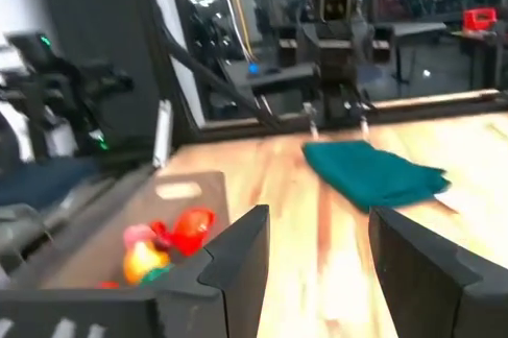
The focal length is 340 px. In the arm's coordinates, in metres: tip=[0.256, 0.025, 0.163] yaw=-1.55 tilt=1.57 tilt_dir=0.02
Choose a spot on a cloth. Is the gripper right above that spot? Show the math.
Cloth: at (376, 173)
Spot straight below the gripper: below the picture
Offset right in the picture ≈ 0.094 m
Offset up in the picture ≈ 0.372 m
Picture right, in the arm's axes = (cos(yaw), sin(yaw)) = (cos(-1.55), sin(-1.55)) = (0.021, -1.000)
Picture up, in the arm's axes = (-sin(yaw), cos(yaw)) = (1.000, 0.021)
Move = offset right × picture right + offset up × picture up = 0.094 × (0.021, -1.000) + 0.372 × (1.000, 0.021) = (0.374, -0.086) m
New position = tip + move = (0.256, 0.025) + (0.374, -0.086) = (0.630, -0.061) m
Distance to move = √(0.374² + (-0.086)²) = 0.384 m
Lined up (within 0.02 m)? 0.384 ≥ 0.02, so no
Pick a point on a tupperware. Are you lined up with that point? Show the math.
Tupperware: at (76, 248)
Spot straight below the gripper: below the picture
Offset right in the picture ≈ -0.250 m
Offset up in the picture ≈ 0.194 m
Picture right, in the arm's axes = (cos(yaw), sin(yaw)) = (cos(-1.55), sin(-1.55)) = (0.021, -1.000)
Picture up, in the arm's axes = (-sin(yaw), cos(yaw)) = (1.000, 0.021)
Move = offset right × picture right + offset up × picture up = -0.250 × (0.021, -1.000) + 0.194 × (1.000, 0.021) = (0.189, 0.254) m
New position = tip + move = (0.256, 0.025) + (0.189, 0.254) = (0.445, 0.279) m
Distance to move = √(0.189² + 0.254²) = 0.317 m
Lined up (within 0.02 m)? 0.317 ≥ 0.02, so no
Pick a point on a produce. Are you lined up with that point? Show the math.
Produce: at (177, 232)
Spot straight below the gripper: below the picture
Offset right in the picture ≈ -0.156 m
Offset up in the picture ≈ 0.227 m
Picture right, in the arm's axes = (cos(yaw), sin(yaw)) = (cos(-1.55), sin(-1.55)) = (0.021, -1.000)
Picture up, in the arm's axes = (-sin(yaw), cos(yaw)) = (1.000, 0.021)
Move = offset right × picture right + offset up × picture up = -0.156 × (0.021, -1.000) + 0.227 × (1.000, 0.021) = (0.224, 0.161) m
New position = tip + move = (0.256, 0.025) + (0.224, 0.161) = (0.480, 0.186) m
Distance to move = √(0.224² + 0.161²) = 0.276 m
Lined up (within 0.02 m)? 0.276 ≥ 0.02, so no
